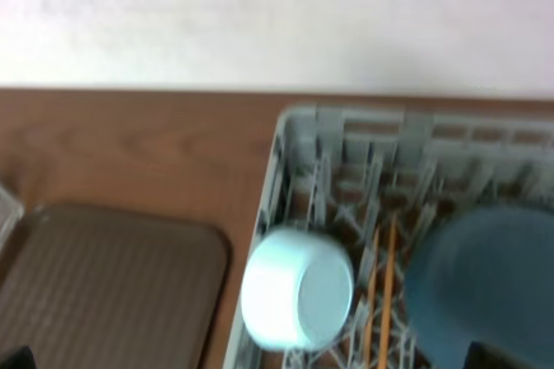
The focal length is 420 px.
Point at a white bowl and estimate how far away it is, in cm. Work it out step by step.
Position in the image: (297, 286)
Edges: (296, 228), (296, 349)
Apparent size = 349 − 228 = 121 px
Real size ≈ 10.9 cm
Depth = focal length × real size ÷ apparent size = 420 × 10.9 ÷ 121 = 37.8 cm
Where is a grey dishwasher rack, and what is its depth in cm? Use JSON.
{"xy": [327, 138], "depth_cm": 49.4}
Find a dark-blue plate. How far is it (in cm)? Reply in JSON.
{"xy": [531, 299], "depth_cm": 33.5}
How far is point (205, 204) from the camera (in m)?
0.548
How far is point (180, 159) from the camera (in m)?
0.588
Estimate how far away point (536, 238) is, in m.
0.358
